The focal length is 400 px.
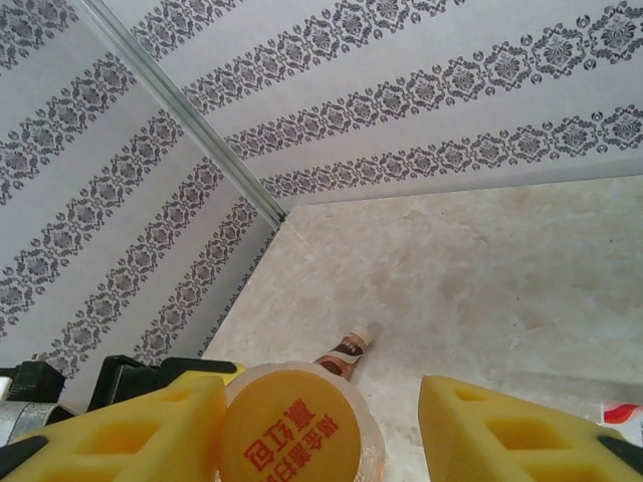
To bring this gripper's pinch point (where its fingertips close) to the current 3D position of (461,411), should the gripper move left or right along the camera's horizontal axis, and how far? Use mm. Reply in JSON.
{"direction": "right", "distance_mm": 25}

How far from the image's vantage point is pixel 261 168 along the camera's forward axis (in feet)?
3.10

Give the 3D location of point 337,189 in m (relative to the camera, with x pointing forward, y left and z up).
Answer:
(0.886, -0.034, 0.125)

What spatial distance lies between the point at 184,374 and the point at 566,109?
582mm

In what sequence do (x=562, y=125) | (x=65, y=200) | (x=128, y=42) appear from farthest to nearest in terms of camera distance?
(x=128, y=42) > (x=65, y=200) > (x=562, y=125)

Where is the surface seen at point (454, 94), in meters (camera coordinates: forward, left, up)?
(0.589, -0.199, 0.225)

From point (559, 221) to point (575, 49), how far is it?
0.742 feet

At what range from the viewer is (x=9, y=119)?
0.64 metres

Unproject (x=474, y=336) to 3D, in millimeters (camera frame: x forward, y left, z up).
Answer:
(527, -205, -123)

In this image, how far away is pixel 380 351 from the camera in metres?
0.59

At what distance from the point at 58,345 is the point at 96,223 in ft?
0.75

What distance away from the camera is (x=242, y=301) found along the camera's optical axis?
0.87 metres

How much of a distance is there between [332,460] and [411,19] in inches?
22.86

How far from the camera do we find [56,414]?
0.485 ft

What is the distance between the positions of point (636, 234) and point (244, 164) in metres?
0.77

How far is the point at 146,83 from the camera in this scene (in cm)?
81.3

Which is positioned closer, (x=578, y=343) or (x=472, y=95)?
(x=578, y=343)

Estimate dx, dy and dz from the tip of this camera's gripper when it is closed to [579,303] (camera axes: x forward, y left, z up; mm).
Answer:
(387, -315, -36)

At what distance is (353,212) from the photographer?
86.3 centimetres

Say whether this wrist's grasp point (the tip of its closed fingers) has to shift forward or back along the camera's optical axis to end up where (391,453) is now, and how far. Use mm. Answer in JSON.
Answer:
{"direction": "forward", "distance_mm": 394}

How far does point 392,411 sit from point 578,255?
0.32 meters

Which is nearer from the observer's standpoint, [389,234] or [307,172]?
[389,234]

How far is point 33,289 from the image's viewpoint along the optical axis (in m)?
0.67

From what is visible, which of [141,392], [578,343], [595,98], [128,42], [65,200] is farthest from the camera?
[128,42]

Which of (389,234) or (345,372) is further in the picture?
(389,234)

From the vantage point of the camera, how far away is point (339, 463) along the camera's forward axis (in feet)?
0.26

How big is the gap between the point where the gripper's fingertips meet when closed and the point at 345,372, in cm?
50.0
